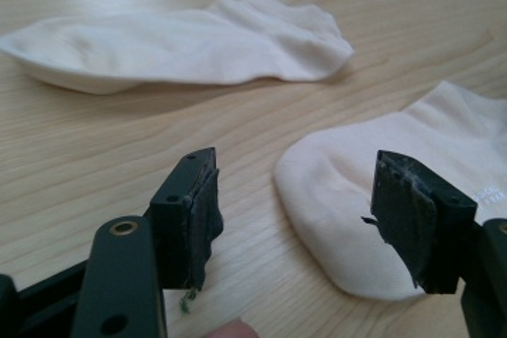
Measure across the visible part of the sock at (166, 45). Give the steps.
True size ≈ 18.0 cm
Edge pixels: (11, 55), (339, 35)
Apparent size = √((339 − 11)² + (55 − 35)²) = 329 px
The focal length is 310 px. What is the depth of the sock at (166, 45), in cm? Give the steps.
Depth = focal length × true size / apparent size = 310 × 18.0 / 329 = 17.0 cm
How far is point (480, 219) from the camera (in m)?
0.130
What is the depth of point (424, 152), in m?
0.164
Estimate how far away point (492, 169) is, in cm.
16.2
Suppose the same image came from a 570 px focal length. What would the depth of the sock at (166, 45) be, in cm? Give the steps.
Depth = focal length × true size / apparent size = 570 × 18.0 / 329 = 31.2 cm
